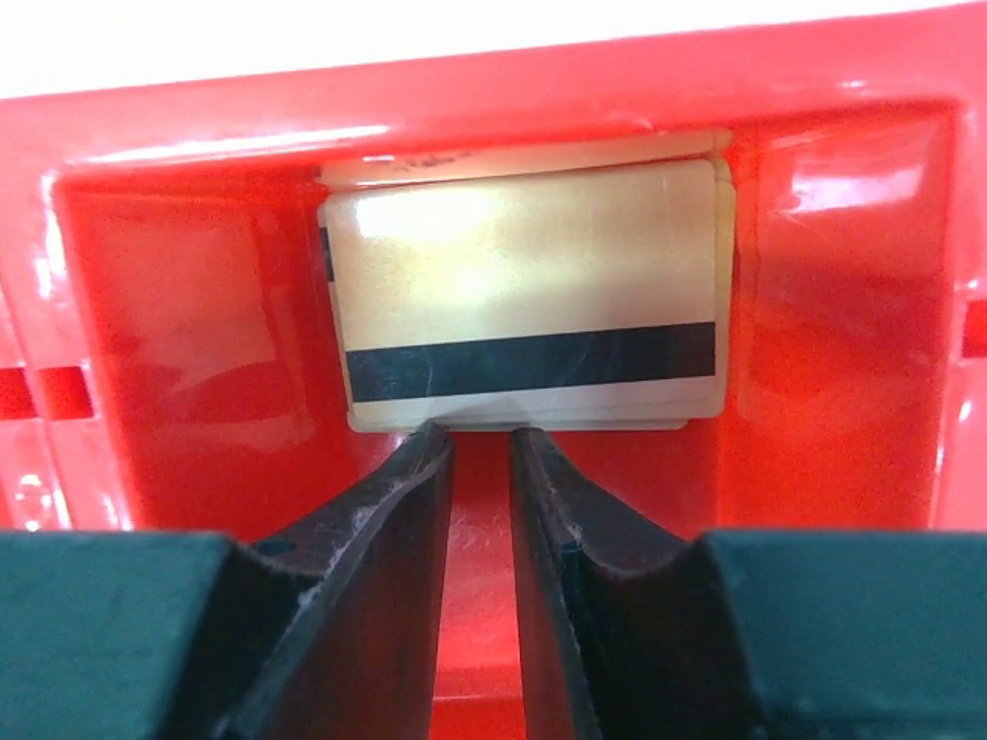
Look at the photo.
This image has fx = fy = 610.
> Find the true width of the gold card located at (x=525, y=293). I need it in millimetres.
About 58 mm
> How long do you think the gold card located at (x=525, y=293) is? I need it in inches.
About 4 in
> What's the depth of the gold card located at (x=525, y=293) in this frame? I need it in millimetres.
About 138 mm
